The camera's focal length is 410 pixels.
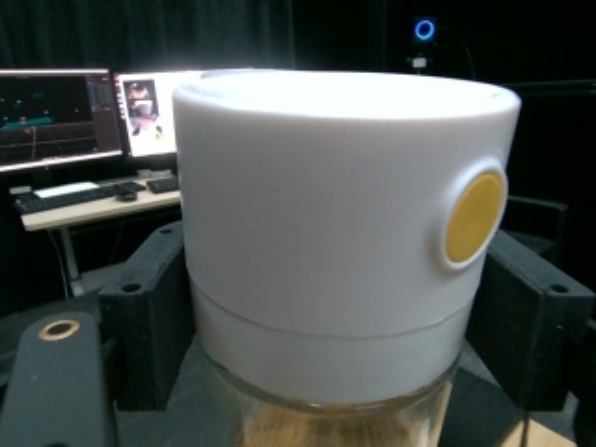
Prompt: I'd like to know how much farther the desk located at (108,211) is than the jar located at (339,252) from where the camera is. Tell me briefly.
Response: 1.24 m farther.

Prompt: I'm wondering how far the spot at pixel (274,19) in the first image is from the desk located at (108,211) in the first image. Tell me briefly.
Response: It comes to 1.30 m.

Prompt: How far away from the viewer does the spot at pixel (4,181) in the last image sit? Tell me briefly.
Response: Around 1.57 m.

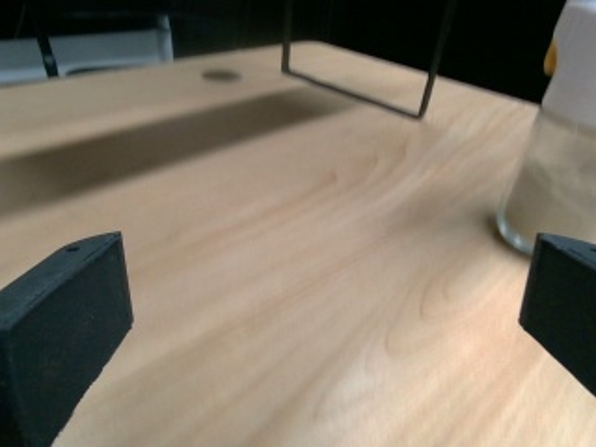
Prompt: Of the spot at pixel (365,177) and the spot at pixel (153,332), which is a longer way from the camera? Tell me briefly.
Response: The spot at pixel (365,177) lies farther out.

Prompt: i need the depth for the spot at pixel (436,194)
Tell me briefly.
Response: Around 0.30 m.

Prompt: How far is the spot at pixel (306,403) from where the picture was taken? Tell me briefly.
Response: It's about 0.16 m away.

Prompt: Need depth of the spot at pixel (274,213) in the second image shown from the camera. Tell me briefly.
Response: Somewhere near 0.26 m.

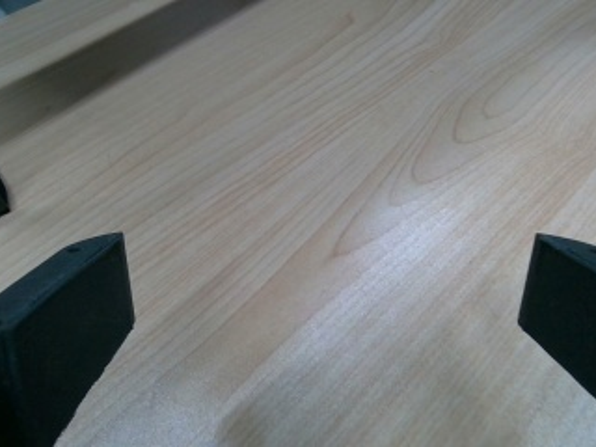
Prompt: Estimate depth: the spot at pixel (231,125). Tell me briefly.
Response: Somewhere near 0.21 m.

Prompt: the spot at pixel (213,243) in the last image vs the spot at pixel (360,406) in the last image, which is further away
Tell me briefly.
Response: The spot at pixel (213,243) in the last image is the farther one.

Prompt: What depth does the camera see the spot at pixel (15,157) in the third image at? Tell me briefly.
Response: Close to 0.22 m.

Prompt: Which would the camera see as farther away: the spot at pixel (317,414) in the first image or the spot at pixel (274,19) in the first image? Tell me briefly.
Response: The spot at pixel (274,19) in the first image is the more distant one.

